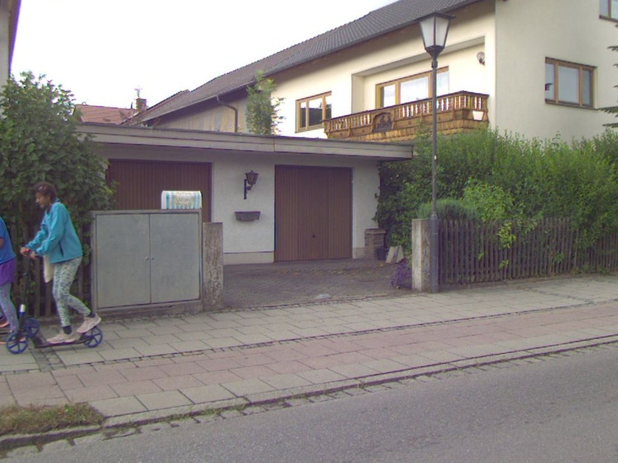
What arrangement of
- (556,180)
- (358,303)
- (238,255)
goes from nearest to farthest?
(358,303)
(556,180)
(238,255)

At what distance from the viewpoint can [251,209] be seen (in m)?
14.3

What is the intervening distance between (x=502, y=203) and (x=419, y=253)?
2993 millimetres

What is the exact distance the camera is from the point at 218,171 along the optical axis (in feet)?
45.9

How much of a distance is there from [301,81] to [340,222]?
10.5 m

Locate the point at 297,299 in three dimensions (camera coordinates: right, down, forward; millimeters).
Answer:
(-171, 885, 8490)

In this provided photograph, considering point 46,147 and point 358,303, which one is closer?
point 46,147

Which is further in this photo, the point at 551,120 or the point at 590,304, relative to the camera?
the point at 551,120

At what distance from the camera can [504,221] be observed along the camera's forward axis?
11.1 m

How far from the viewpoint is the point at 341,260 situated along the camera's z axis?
14629mm

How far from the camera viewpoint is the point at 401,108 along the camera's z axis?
61.5 ft

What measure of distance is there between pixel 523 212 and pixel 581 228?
3.48ft

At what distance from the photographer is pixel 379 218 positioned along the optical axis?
16402 mm

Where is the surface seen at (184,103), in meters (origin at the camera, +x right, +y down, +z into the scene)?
(-7.25, -7.13, 35.21)

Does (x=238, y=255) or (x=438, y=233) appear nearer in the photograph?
(x=438, y=233)

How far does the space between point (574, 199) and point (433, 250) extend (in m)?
3.27

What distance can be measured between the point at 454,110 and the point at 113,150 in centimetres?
933

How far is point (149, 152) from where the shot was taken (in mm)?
13074

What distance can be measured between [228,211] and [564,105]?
1126 cm

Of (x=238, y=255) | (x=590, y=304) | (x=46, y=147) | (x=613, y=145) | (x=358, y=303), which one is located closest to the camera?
(x=46, y=147)

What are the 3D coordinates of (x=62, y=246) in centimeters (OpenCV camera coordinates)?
(-229, 14, 561)

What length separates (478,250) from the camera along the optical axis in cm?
1055

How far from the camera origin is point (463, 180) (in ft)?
45.4
